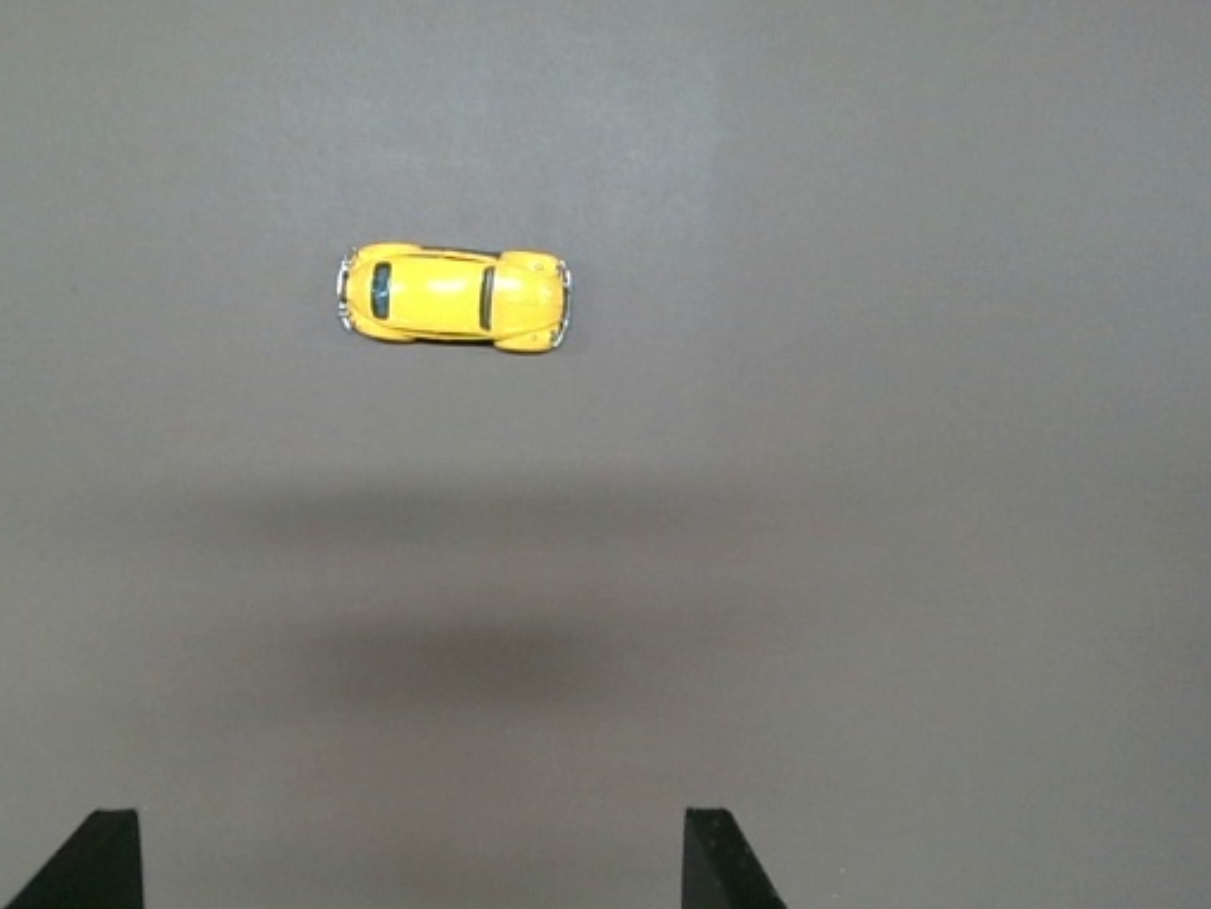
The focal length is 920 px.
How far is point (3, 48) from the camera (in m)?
0.44
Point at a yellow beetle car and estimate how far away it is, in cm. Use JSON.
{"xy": [404, 293], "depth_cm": 43.1}
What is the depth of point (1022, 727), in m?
0.50
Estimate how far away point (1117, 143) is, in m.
0.44
